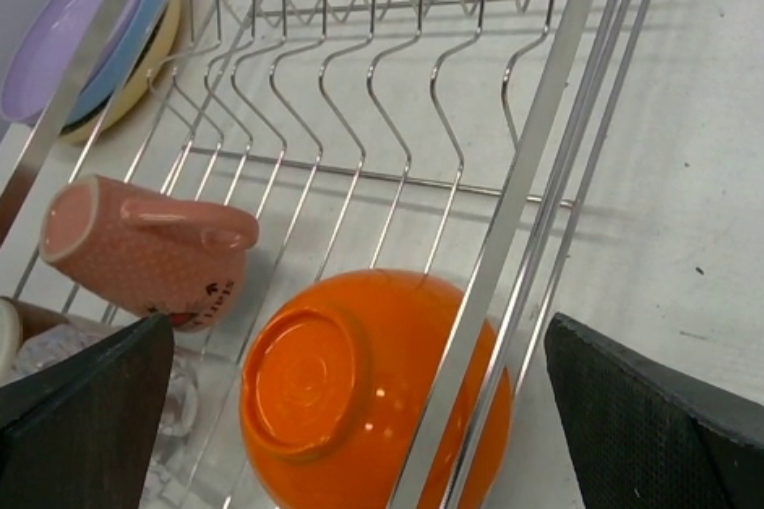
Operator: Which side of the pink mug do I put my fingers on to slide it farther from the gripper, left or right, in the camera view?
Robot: right
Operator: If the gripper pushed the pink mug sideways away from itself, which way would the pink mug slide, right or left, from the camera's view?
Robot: left
